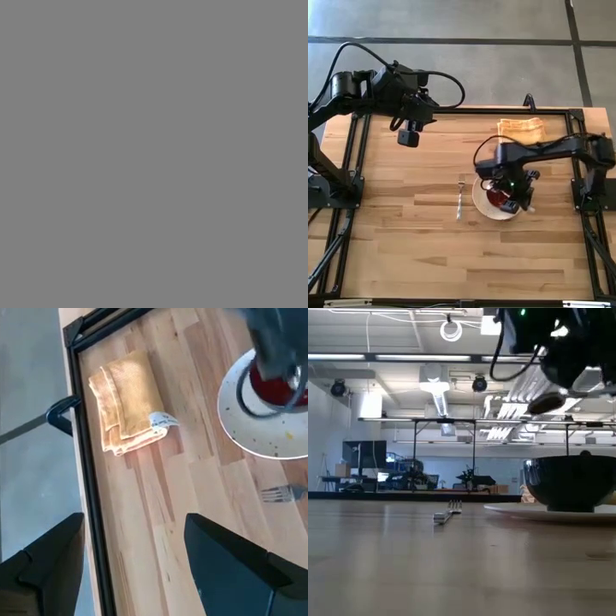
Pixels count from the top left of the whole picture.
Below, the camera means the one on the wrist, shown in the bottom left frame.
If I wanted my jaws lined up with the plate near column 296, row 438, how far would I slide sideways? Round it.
The lateral shift required before the jaws line up with the plate near column 296, row 438 is 26 cm to the right.
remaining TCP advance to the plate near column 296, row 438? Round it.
The axial distance from the jaws to the plate near column 296, row 438 is 34 cm.
